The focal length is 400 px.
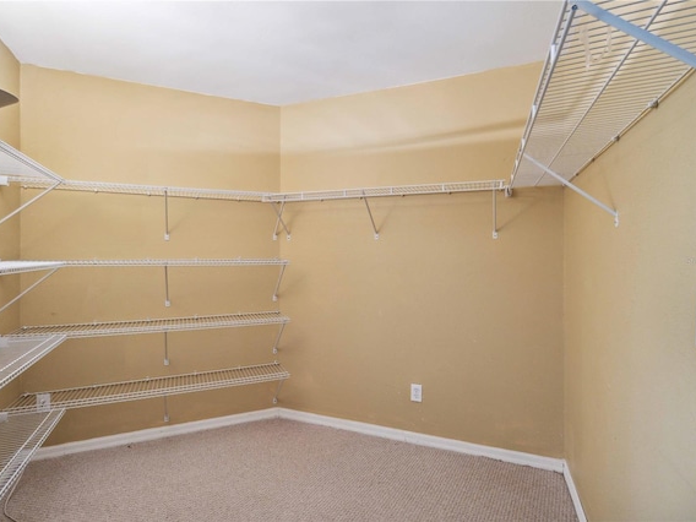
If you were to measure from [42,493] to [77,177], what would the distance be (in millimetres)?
1623

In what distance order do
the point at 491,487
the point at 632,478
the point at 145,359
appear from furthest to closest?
1. the point at 145,359
2. the point at 491,487
3. the point at 632,478

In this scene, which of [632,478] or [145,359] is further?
[145,359]

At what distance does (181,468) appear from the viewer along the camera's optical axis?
2.10m

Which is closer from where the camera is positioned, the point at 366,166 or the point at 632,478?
the point at 632,478

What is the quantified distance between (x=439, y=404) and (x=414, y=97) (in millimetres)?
1809

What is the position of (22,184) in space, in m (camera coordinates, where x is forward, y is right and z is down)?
(2.10, -1.74, -0.41)

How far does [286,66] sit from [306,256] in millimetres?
1135

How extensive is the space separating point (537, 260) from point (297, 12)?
167 centimetres

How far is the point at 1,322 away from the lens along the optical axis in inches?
76.7

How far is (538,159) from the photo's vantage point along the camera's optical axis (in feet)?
5.39

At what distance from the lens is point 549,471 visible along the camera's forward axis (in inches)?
83.0

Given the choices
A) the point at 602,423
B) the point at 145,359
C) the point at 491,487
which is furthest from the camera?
the point at 145,359

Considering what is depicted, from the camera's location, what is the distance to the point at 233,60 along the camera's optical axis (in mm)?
2111

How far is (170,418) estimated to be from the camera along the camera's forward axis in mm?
2464

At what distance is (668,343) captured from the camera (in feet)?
3.12

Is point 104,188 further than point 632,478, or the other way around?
point 104,188

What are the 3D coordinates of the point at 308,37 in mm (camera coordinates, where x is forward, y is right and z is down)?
(1892, -190, -1057)

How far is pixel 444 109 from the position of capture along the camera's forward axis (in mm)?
2319

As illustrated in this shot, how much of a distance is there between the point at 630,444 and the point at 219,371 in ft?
7.05

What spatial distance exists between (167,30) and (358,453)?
93.3 inches

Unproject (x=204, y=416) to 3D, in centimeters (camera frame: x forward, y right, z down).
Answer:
(254, -92, 99)

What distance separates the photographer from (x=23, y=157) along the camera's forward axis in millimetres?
1445
